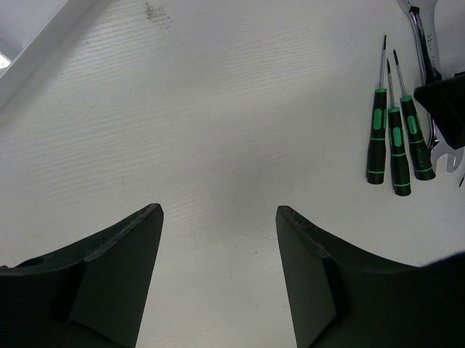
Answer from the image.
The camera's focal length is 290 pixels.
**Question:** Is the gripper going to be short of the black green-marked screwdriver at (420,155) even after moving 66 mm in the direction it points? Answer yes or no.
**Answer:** Yes

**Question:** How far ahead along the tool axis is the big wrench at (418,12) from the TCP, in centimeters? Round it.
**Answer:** Around 21 cm to go.

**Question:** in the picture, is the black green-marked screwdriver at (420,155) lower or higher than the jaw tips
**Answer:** In the picture, the black green-marked screwdriver at (420,155) appears higher than the jaw tips.

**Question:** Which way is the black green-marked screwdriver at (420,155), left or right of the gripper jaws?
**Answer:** Pretty sure it's right.

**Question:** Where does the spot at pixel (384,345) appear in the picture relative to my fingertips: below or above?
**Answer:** The spot at pixel (384,345) appears below the fingertips in the picture.

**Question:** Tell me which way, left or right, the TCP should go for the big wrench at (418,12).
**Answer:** I'm going with right.

